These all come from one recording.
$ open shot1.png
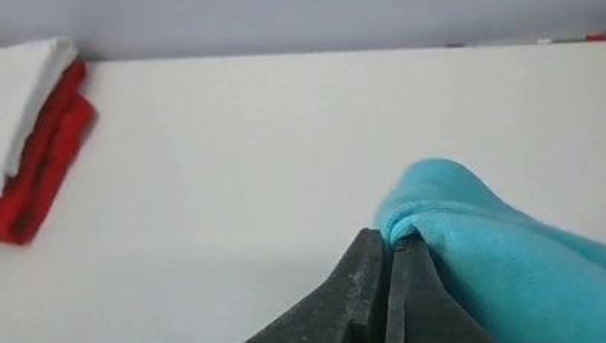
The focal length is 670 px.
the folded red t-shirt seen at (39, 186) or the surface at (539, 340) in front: surface at (539, 340)
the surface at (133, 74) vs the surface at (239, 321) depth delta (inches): 7.6
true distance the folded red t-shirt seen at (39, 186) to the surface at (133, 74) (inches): 6.2
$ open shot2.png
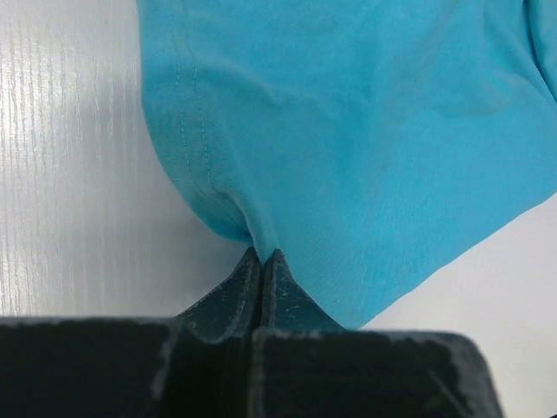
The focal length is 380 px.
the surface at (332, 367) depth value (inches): 1.2
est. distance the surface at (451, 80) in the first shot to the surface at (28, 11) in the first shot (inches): 18.6
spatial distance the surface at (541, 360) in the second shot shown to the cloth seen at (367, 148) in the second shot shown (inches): 11.1
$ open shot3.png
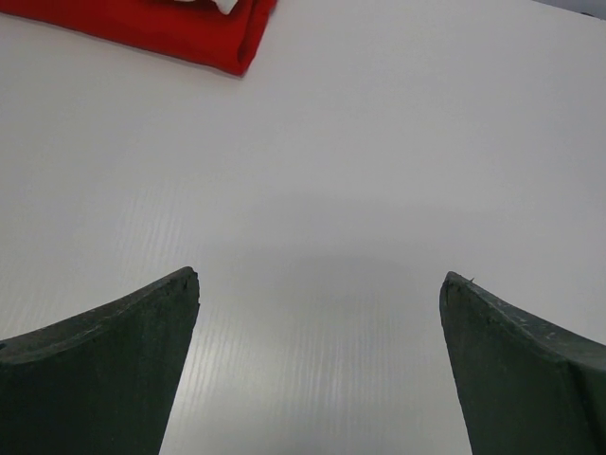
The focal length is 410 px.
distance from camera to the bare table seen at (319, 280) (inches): 12.9
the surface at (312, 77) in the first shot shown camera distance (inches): 27.8
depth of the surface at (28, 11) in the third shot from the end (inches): 30.9
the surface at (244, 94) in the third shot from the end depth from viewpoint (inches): 28.6
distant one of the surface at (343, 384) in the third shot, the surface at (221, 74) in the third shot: surface at (221, 74) in the third shot
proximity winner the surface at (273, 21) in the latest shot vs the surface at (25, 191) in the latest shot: surface at (25, 191) in the latest shot
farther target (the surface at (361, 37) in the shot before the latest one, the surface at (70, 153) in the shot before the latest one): surface at (361, 37) in the shot before the latest one
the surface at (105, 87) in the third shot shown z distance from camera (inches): 14.7
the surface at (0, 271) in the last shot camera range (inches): 12.0
